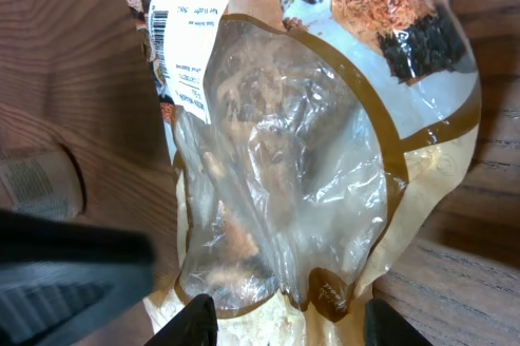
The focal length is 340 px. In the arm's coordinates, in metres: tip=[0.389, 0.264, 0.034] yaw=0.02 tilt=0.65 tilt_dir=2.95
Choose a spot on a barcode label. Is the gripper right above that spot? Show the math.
Barcode label: pixel (161, 19)
Going straight down, the gripper lands at: (339, 278)
Offset right in the image: about -0.072 m
Offset up in the image: about 0.083 m
Image right, in the arm's axes = (cos(yaw), sin(yaw)) = (cos(0.02), sin(0.02)) = (1.000, 0.020)
Image up, in the arm's axes = (-sin(yaw), cos(yaw)) = (-0.020, 1.000)
Move = offset right * image right + offset up * image up = -0.072 * (1.000, 0.020) + 0.083 * (-0.020, 1.000) = (-0.074, 0.082) m
Target = tip + move = (0.389, 0.264) + (-0.074, 0.082) = (0.315, 0.346) m
Distance to move = sqrt((-0.074)^2 + 0.082^2) = 0.110 m
Lined up (within 0.02 m)? 0.110 >= 0.02, so no
